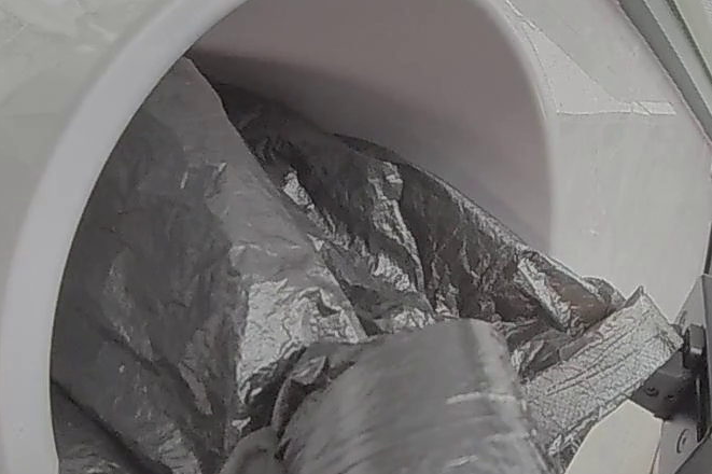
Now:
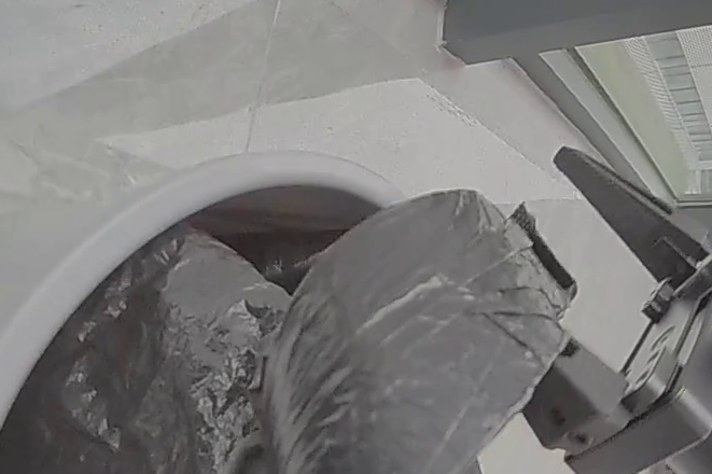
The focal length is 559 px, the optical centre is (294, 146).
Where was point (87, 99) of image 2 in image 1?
out of view
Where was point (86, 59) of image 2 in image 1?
out of view
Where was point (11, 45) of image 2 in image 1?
out of view
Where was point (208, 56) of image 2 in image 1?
out of view
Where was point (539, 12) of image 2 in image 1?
out of view
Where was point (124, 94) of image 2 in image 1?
out of view
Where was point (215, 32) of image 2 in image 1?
out of view
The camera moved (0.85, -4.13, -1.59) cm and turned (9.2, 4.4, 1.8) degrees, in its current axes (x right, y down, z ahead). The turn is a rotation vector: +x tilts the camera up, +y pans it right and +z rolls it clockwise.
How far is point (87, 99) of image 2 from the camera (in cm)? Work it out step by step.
In image 1: out of view, so can't triangulate
Depth ≈ 36.8 cm
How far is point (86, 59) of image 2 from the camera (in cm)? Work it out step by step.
In image 1: out of view, so can't triangulate
Depth ≈ 36.8 cm
